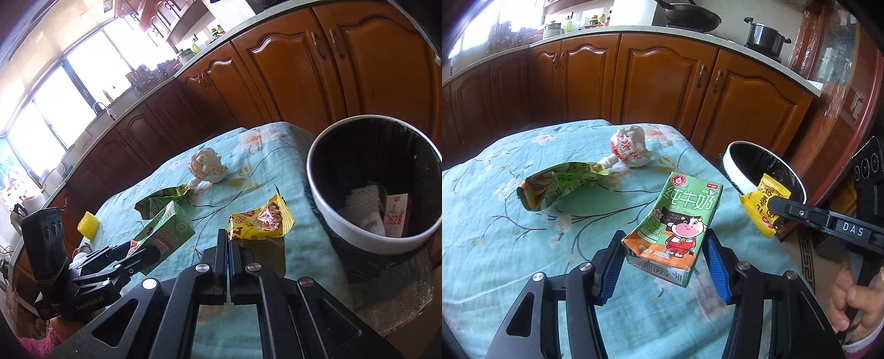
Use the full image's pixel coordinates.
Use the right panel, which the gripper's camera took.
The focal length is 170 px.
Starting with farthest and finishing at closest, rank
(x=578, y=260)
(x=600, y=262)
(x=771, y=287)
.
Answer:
(x=578, y=260), (x=600, y=262), (x=771, y=287)

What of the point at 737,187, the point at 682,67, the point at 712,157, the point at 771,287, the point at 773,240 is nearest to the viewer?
the point at 771,287

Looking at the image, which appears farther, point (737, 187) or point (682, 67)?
point (682, 67)

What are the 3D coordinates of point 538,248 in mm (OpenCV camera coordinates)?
(-134, 72, 138)

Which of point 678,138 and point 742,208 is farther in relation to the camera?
point 678,138

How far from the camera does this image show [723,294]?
0.210 feet

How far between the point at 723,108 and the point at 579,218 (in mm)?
709

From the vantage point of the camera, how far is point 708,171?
0.923 feet

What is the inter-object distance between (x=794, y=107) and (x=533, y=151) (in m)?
0.889

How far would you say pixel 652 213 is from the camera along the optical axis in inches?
4.75

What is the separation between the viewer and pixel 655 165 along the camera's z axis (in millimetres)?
275

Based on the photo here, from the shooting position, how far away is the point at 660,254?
95 millimetres

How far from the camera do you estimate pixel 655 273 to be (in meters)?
0.097

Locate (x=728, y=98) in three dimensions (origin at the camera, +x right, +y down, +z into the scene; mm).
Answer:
(278, -347, 642)

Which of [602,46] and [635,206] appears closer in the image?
[635,206]

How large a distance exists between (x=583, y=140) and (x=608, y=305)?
273 millimetres

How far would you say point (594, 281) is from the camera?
6.6 cm

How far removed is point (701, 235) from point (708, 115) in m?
0.719

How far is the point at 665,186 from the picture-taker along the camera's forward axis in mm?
142

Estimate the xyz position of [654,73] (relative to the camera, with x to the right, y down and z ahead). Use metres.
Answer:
(-0.042, -0.484, 0.677)

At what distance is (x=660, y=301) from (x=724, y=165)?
0.251m

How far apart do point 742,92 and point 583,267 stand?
764 millimetres

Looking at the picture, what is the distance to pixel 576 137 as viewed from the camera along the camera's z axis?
0.299 metres
